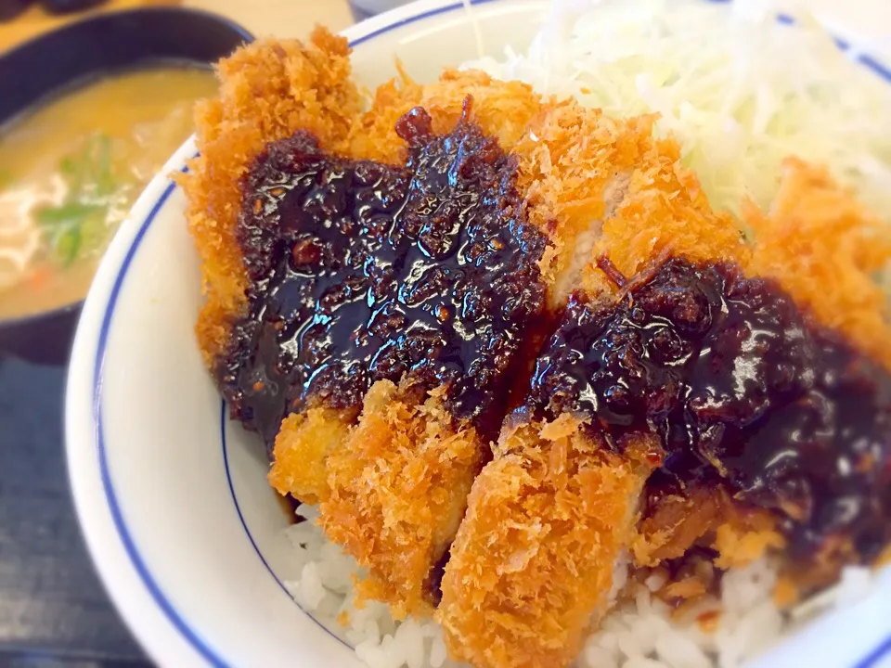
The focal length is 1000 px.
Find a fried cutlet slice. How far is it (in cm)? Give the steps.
Position in the image: (383, 336)
Endpoints: (372, 592), (402, 117)
Size in pixels = sqrt((402 - 372)^2 + (592 - 117)^2) = 476 px
True size ≈ 8.3 cm
Distance = focal length * true size / size in pixels = 1000 * 8.3 / 476 = 17.4 cm
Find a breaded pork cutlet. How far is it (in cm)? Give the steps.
Position in the image: (403, 399)
Endpoints: (366, 589), (398, 83)
Size in pixels = sqrt((398 - 366)^2 + (589 - 83)^2) = 507 px
True size ≈ 9.0 cm
Distance = focal length * true size / size in pixels = 1000 * 9.0 / 507 = 17.8 cm
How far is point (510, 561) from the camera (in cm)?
15.5
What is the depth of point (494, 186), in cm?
18.0
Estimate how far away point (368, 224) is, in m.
0.18
